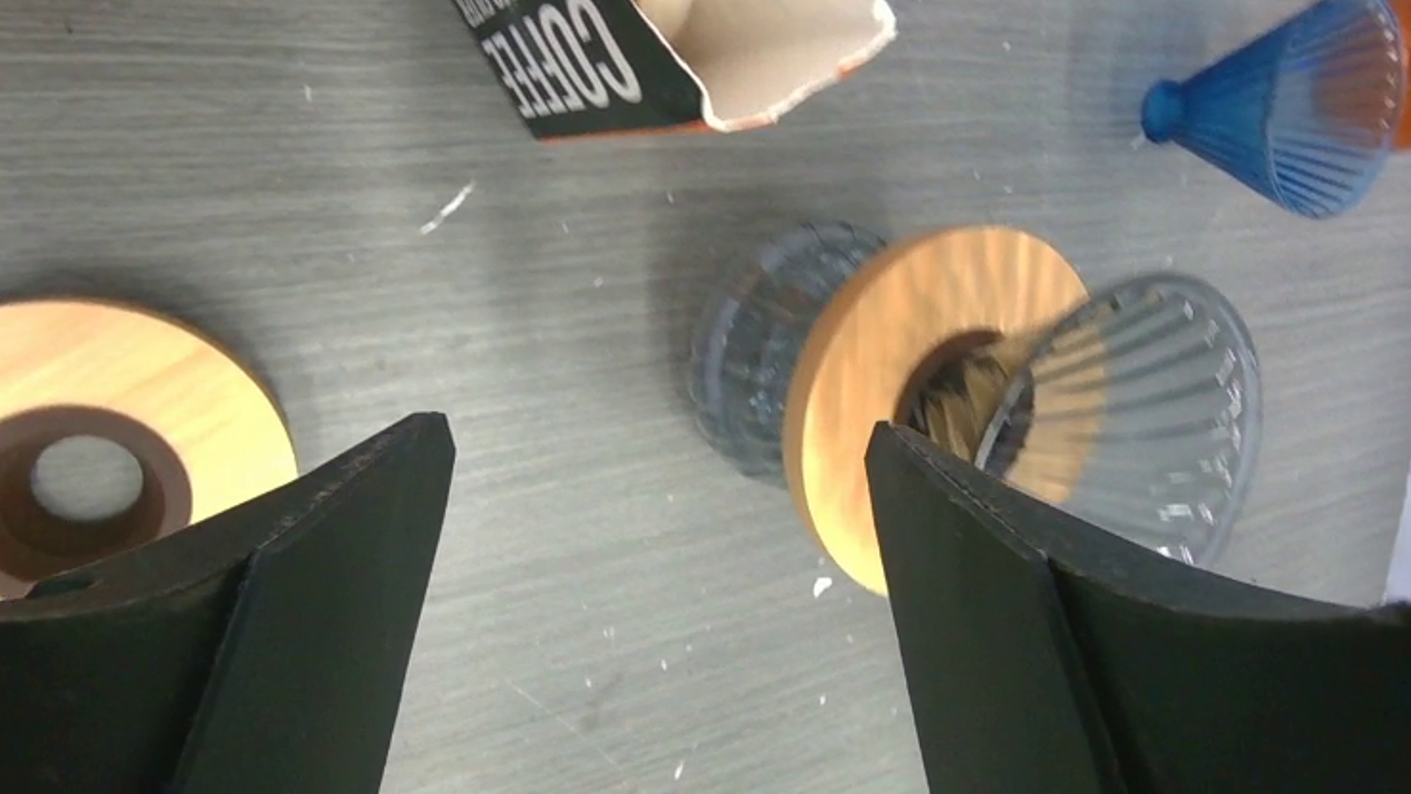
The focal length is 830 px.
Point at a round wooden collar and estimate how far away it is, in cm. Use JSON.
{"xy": [956, 287], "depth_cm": 24.4}
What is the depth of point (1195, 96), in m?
0.381
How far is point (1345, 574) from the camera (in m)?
0.588
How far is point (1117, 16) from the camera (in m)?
0.388
